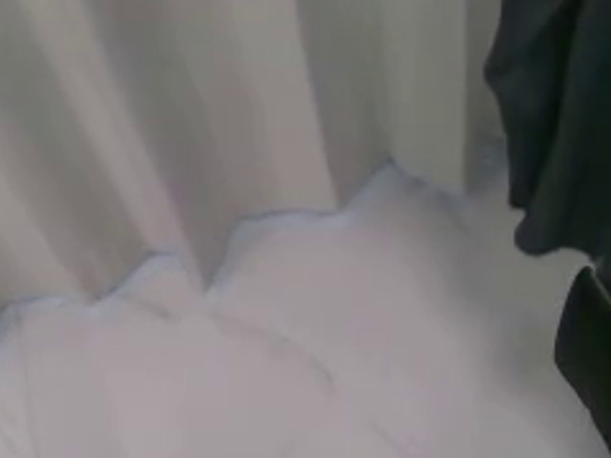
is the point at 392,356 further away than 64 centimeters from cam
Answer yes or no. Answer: yes
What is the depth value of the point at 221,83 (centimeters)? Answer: 116.0 centimeters
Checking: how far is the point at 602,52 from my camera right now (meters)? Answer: 0.553 meters
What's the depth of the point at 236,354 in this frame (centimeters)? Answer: 124.3 centimeters
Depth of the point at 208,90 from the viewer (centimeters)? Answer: 116.1 centimeters
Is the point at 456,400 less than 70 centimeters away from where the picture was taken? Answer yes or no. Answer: no
